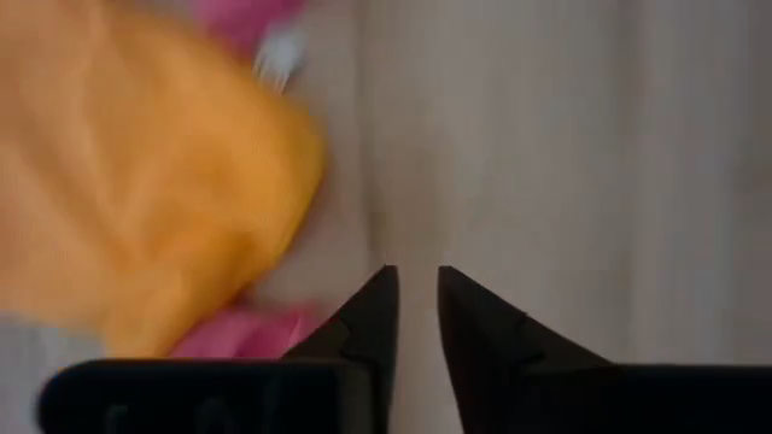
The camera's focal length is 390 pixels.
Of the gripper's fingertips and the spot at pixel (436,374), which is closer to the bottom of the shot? the spot at pixel (436,374)
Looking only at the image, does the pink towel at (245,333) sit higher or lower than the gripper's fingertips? lower
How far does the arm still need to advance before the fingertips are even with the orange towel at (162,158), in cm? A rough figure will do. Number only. 9
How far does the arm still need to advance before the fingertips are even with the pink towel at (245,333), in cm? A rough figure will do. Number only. 7
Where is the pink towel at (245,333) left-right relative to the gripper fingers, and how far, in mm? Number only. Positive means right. -86
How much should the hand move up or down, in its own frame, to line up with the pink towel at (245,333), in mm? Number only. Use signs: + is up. -70
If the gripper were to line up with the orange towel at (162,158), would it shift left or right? left
